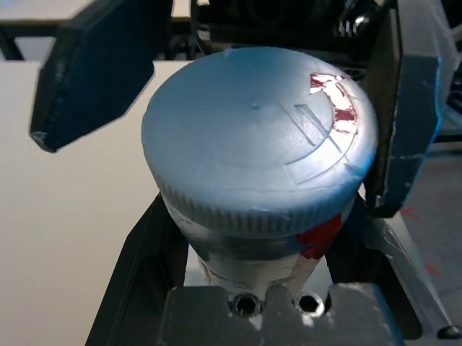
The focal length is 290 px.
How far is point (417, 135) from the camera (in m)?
0.065
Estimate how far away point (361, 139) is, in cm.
6.3
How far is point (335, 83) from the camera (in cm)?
7.3
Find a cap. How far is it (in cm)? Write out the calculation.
Location: (258, 136)
Edges: (142, 142), (375, 142)
Span in pixels = 375 − 142 = 233 px
Physical span ≈ 5.4 cm
Distance from the camera = focal length × physical span / span in pixels = 290 × 5.4 / 233 = 6.7 cm
